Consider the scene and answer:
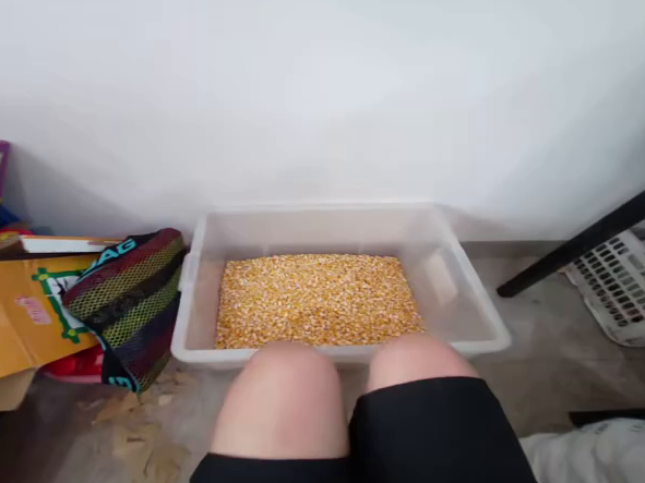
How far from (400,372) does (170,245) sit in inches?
21.02

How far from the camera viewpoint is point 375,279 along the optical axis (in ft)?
2.886

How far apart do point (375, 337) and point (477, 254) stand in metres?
0.527

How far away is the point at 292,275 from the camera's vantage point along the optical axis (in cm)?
82.1

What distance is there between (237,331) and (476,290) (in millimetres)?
472

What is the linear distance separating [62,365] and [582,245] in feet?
3.098

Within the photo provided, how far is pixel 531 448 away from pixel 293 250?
0.660 m

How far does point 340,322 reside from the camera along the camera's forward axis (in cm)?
74.1

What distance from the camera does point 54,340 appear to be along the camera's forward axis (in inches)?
19.19

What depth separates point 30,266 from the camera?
20.14 inches

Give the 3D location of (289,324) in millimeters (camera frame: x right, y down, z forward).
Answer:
(-70, 226, 727)

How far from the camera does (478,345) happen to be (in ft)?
1.811

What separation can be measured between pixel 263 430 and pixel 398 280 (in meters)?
0.622

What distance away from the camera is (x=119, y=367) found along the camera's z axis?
539 millimetres

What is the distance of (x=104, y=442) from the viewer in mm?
665

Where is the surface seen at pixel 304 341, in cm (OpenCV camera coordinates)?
(-3.9, 26.1, 70.5)

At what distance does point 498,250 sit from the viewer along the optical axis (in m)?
1.049

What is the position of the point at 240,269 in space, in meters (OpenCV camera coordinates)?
(-0.211, 0.094, 0.872)
